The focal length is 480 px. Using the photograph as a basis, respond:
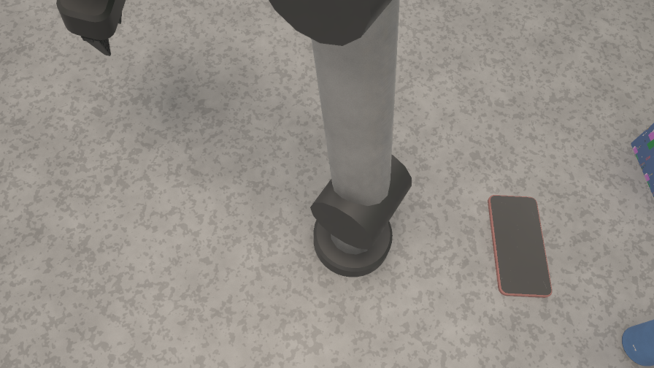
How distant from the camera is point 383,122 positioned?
0.424 meters

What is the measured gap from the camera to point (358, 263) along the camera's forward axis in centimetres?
66.9

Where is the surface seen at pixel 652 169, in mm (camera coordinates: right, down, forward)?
(519, -24, 770)

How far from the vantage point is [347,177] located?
0.491 meters

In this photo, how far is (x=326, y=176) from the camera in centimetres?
76.8

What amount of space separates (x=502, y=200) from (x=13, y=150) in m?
0.776

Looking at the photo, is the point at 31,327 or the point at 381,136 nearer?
the point at 381,136

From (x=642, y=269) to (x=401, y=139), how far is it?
1.343ft

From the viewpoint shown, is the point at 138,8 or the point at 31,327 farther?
the point at 138,8

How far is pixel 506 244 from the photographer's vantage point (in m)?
0.718

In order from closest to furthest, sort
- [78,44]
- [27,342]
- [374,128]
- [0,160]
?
[374,128], [27,342], [0,160], [78,44]

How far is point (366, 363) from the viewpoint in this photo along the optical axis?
0.643m

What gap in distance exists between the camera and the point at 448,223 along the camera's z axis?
0.739 metres

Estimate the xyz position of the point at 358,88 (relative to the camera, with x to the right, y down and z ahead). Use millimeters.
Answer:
(25, -74, 375)

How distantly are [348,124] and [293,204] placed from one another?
34.8 centimetres

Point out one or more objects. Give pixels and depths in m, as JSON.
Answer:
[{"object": "phone", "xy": [519, 247], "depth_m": 0.717}]

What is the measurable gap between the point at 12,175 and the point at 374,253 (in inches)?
22.39

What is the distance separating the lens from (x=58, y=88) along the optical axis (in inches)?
32.52
